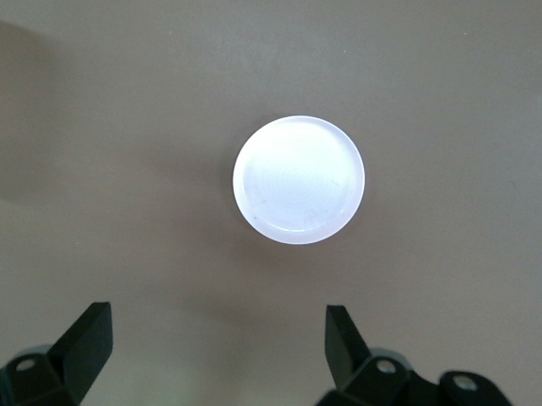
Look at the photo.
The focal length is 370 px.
- If the gripper were to line up with the white plate at [299, 167], would it shift left or right?
- right
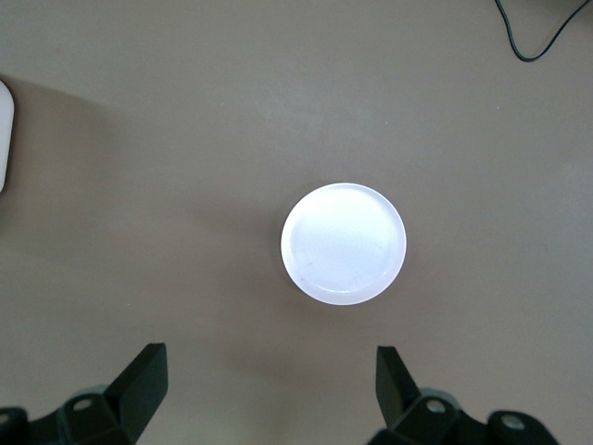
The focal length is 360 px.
- If the gripper were to line up with the white plate at [343, 245], would it shift left or right?
- right
